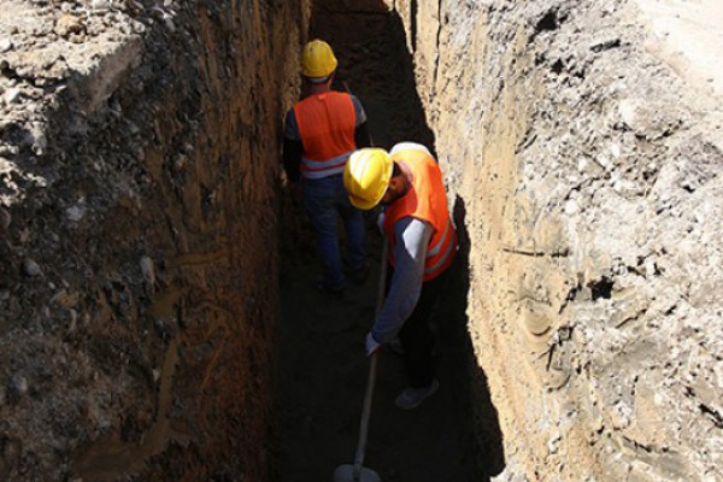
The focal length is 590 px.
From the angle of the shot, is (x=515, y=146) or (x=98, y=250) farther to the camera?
(x=515, y=146)

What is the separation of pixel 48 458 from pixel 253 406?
66.2 inches

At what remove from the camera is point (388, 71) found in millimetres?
7039

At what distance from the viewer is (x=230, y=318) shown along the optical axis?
283cm

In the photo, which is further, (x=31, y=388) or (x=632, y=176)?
(x=632, y=176)

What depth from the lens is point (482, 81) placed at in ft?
11.2

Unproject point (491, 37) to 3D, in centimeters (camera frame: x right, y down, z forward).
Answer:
(72, -113, 328)

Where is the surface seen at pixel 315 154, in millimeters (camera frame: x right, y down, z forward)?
(-321, -597, 4062)

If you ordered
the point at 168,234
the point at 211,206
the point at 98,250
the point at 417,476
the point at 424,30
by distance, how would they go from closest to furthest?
the point at 98,250, the point at 168,234, the point at 211,206, the point at 417,476, the point at 424,30

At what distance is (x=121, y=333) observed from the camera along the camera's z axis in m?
1.89

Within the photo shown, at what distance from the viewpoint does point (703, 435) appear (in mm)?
1468

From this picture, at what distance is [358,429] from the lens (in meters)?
3.77

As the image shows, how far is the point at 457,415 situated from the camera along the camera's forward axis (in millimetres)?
3658

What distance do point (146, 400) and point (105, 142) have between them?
0.88 meters

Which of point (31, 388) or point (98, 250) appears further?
point (98, 250)

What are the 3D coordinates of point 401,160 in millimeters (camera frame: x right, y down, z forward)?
(230, -456, 3336)

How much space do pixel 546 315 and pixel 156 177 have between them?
1.59 metres

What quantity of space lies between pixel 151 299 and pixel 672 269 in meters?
1.67

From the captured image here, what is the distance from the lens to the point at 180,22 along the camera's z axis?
101 inches

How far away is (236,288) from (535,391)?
151cm

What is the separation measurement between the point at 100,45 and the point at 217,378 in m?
1.44

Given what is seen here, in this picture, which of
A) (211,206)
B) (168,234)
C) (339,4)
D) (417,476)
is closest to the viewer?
(168,234)

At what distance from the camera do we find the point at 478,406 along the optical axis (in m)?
3.27
